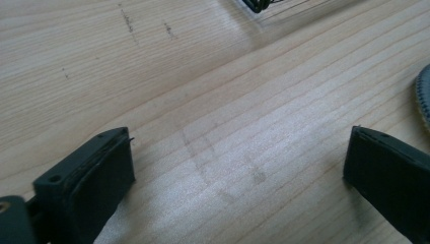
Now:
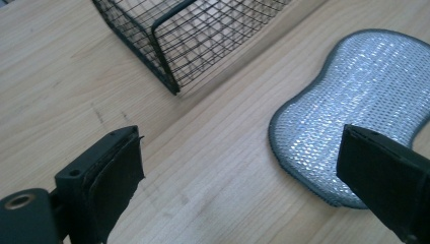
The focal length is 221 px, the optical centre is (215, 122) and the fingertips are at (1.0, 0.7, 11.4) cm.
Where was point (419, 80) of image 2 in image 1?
out of view
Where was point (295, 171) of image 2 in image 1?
out of view
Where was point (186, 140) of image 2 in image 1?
[265, 82]
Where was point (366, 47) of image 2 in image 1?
out of view
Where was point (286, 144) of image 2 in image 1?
out of view
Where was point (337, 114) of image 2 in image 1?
out of view
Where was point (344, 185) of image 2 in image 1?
out of view
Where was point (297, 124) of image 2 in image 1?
out of view
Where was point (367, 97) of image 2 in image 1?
out of view
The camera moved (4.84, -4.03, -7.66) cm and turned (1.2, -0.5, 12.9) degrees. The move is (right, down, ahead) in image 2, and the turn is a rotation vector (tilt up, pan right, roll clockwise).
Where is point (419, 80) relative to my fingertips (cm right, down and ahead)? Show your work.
Match in image 1: out of view, so can't triangulate
Depth ≈ 17.6 cm
Right of the camera ≈ 16.4 cm
Down from the camera ≈ -3.3 cm
Offset = (right, down, depth) - fingertips = (16.4, -3.3, 17.6) - (1.0, 0.7, 11.4) = (15.4, -4.0, 6.2) cm
Between the fingers? no
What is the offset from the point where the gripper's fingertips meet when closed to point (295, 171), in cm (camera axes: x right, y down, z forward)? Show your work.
Match in image 1: out of view, so can't triangulate
Depth ≈ 16.0 cm
Right of the camera = (x - centre x) × depth / focal length = (295 - 215) × 16.0 / 221 = 5.8 cm
Down from the camera = (y - centre y) × depth / focal length = (171 - 122) × 16.0 / 221 = 3.5 cm
Offset = (right, down, depth) - fingertips = (5.8, 3.5, 16.0) - (1.0, 0.7, 11.4) = (4.8, 2.8, 4.6) cm
Between the fingers? no
